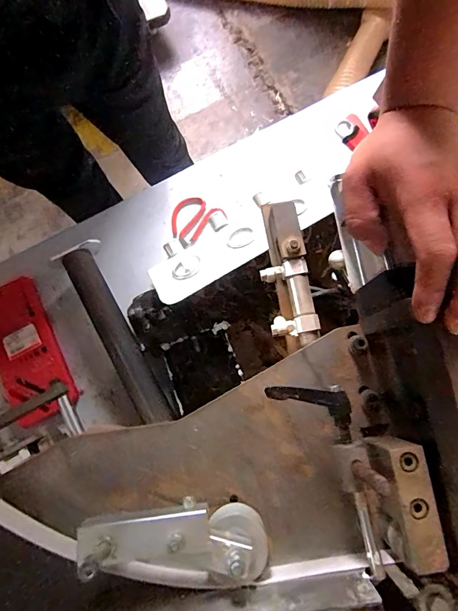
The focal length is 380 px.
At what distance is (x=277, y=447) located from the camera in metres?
0.34

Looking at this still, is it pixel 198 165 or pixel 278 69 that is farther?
pixel 278 69

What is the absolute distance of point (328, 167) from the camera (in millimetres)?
652

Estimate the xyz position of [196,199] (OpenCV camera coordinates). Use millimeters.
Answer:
(-61, -203, 715)

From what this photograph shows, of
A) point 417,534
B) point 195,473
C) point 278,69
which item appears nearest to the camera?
point 417,534

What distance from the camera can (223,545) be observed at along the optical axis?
285mm

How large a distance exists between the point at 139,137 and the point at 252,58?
105.2 cm

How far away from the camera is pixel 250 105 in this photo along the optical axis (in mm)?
1400

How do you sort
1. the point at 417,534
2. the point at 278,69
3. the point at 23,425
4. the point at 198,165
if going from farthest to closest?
1. the point at 278,69
2. the point at 198,165
3. the point at 23,425
4. the point at 417,534

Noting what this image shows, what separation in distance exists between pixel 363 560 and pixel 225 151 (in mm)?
665

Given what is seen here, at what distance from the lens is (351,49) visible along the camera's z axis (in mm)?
1365

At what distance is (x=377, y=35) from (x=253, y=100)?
21.21 inches

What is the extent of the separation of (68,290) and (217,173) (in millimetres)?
350

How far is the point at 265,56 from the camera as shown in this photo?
145.8cm

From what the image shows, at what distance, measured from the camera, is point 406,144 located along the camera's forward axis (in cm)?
25.8

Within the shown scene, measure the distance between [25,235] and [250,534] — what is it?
1303 mm

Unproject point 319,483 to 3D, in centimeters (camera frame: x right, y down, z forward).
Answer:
(7.7, 14.8, 33.4)

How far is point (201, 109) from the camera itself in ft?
4.58

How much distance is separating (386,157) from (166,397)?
45.8 cm

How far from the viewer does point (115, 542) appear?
28.0cm

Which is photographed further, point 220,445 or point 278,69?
point 278,69

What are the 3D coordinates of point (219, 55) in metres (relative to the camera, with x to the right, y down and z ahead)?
(-0.038, -0.997, 1.461)

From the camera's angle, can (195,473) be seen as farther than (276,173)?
No
